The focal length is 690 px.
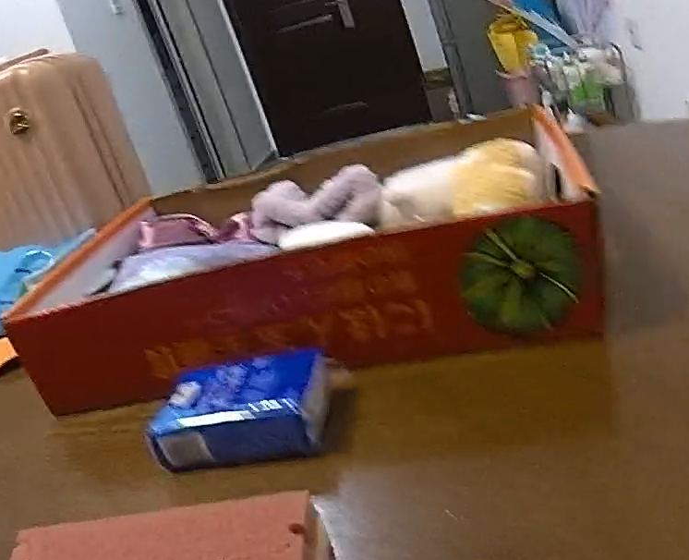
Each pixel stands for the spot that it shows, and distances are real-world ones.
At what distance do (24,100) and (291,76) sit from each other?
4381mm

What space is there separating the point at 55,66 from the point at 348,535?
23.34 inches

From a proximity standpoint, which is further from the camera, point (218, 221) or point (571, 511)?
point (218, 221)

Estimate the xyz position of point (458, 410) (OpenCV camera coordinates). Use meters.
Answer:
(0.049, 0.055, 0.290)

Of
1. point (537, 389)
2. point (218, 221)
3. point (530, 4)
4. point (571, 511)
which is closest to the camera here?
point (571, 511)

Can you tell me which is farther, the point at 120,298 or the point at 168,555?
the point at 120,298

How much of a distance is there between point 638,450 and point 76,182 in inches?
22.67

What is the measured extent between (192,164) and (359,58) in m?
1.705

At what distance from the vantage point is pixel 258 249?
481mm

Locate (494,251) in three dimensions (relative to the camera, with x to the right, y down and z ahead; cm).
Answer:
(6.7, -1.4, 30.4)

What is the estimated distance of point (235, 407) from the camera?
28.9 centimetres

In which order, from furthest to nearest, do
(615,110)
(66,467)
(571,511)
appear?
(615,110) > (66,467) > (571,511)

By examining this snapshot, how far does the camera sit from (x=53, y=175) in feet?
2.099

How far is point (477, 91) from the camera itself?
10.028ft

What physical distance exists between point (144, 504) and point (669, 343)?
252mm

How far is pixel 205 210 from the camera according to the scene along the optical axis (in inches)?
21.85

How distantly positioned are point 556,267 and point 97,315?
232 mm

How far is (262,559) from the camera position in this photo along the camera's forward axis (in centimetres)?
14.1

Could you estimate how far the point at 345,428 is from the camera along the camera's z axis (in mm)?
300

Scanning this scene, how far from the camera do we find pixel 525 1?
258.5cm

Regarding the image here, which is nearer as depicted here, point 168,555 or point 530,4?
point 168,555

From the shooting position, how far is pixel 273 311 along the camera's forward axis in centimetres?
33.4

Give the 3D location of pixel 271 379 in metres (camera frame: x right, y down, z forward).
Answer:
(-0.033, 0.044, 0.305)
